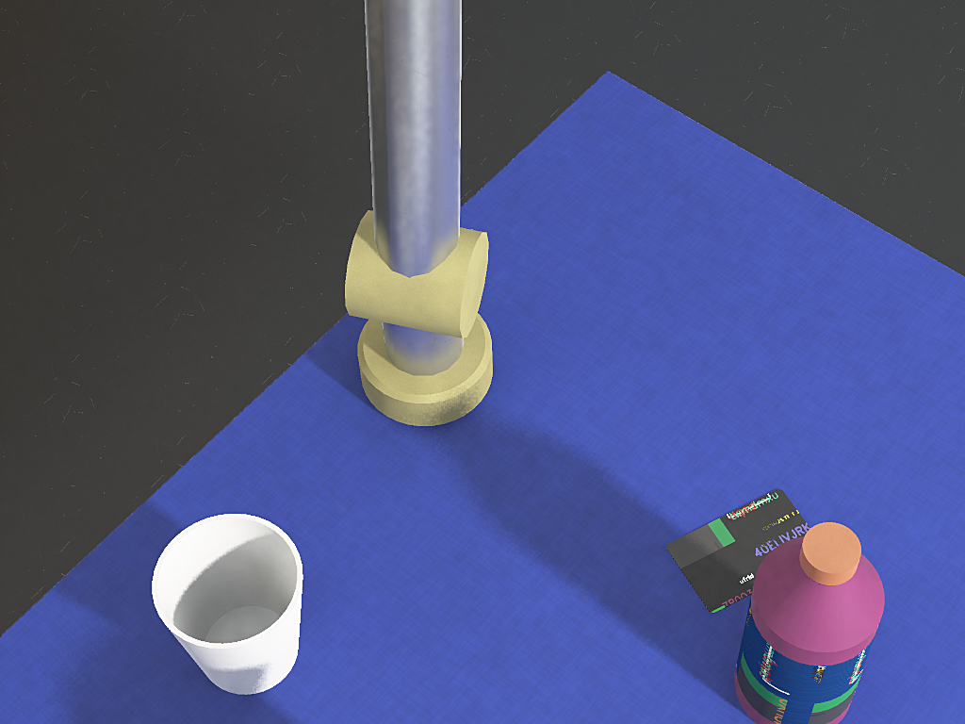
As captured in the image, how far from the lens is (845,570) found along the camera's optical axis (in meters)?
0.905

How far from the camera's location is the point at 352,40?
2518 mm

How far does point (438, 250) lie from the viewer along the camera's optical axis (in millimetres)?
1048

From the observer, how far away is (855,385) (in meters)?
1.168

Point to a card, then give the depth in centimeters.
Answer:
(736, 548), 110.1 centimeters

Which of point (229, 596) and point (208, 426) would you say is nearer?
point (229, 596)

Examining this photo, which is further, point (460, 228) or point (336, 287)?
point (336, 287)

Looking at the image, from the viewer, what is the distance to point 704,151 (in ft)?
4.220

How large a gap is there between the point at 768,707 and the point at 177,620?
1.124ft

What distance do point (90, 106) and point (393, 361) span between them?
1.447 meters

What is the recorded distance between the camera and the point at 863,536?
110.4cm

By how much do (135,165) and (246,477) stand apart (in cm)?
133.9

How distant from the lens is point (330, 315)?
2245 millimetres

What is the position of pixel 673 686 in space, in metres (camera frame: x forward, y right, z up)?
(1.051, 0.113, -0.193)

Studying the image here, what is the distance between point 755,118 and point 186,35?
0.815m

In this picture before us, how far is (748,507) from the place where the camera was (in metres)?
1.117

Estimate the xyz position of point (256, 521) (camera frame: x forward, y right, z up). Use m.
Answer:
(1.018, -0.130, -0.092)

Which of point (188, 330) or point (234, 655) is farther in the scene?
point (188, 330)

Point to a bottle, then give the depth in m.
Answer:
(809, 629), 0.931 m
